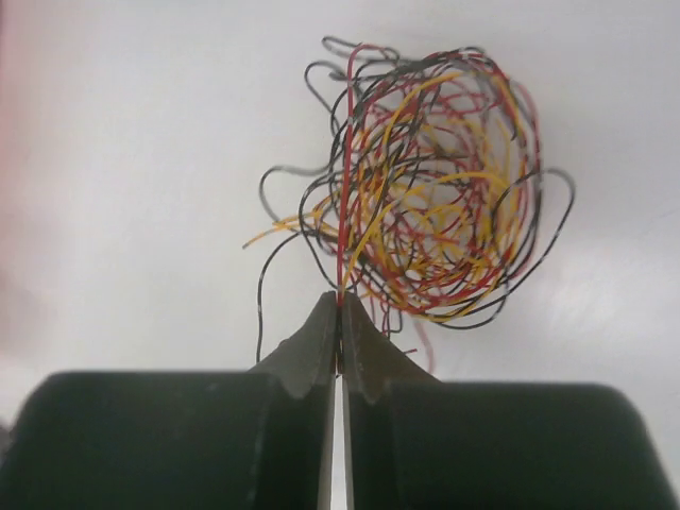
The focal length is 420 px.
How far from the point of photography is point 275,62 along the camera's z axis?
0.285 metres

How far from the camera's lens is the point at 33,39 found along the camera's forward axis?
14.54 inches

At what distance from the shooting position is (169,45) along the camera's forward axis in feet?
1.037

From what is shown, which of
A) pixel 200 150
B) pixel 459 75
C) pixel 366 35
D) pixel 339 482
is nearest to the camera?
pixel 459 75

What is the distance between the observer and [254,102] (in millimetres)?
292

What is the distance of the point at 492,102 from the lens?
234mm

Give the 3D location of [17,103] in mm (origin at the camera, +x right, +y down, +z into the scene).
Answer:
(-302, -139, 380)

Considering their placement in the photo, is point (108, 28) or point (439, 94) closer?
point (439, 94)

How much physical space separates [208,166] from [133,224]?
0.088 meters

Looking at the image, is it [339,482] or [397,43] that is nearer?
[397,43]

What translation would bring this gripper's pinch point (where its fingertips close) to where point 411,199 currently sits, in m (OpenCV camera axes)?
(0.042, -0.050, 0.092)

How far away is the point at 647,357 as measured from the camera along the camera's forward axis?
0.213 metres

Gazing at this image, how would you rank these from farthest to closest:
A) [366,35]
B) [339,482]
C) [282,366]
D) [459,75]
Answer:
[339,482]
[366,35]
[459,75]
[282,366]

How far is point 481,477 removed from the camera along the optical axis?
0.029m

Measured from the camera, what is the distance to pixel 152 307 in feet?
1.092

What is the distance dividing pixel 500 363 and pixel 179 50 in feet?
1.038

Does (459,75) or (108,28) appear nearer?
(459,75)

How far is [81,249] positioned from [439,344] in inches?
12.32

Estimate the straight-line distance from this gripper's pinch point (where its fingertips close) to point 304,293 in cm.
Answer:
13.7

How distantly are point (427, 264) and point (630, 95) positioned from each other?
13.6 centimetres

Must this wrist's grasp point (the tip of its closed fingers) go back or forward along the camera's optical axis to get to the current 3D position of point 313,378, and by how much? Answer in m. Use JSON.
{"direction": "back", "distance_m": 0.073}

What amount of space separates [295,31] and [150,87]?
13.0cm

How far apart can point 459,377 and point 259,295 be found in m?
0.146

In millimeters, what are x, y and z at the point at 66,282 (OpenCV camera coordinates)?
(-248, 25, 367)

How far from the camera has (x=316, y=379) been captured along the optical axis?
0.248 ft

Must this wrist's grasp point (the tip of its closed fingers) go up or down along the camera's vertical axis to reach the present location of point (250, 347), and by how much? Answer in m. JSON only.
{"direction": "down", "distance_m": 0.051}

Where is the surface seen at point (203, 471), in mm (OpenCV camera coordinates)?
(-10, 16, 29)
